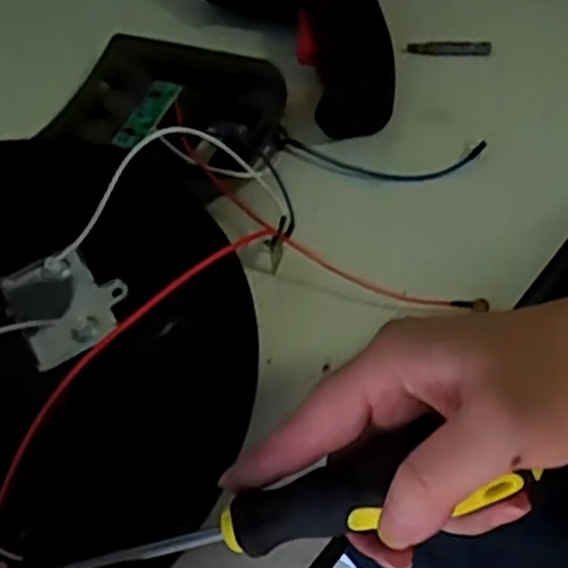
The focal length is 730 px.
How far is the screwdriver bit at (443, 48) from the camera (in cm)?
41.9
